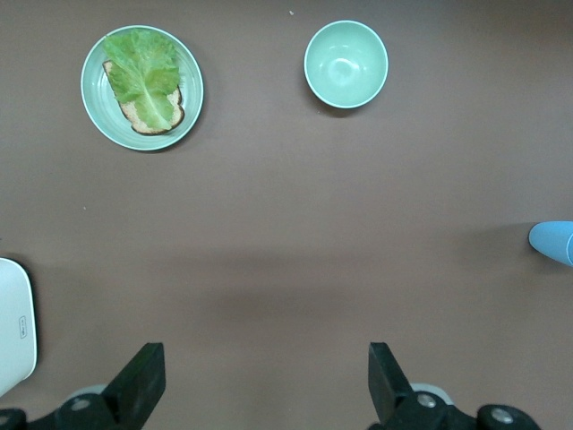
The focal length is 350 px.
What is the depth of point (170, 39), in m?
0.565
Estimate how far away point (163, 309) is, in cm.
64.5
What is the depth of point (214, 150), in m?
0.611
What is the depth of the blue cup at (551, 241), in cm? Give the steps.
Real size ≈ 6.5 cm
Edge pixels: (551, 221), (551, 257)
Size in pixels = 257 - 221 = 36 px
Depth = focal length * real size / size in pixels = 350 * 6.5 / 36 = 63.2 cm
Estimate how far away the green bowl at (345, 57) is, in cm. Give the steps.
Real size ≈ 13.3 cm
Edge pixels: (346, 21), (346, 107)
Size in pixels = 107 - 21 = 86 px
Depth = focal length * real size / size in pixels = 350 * 13.3 / 86 = 54.1 cm
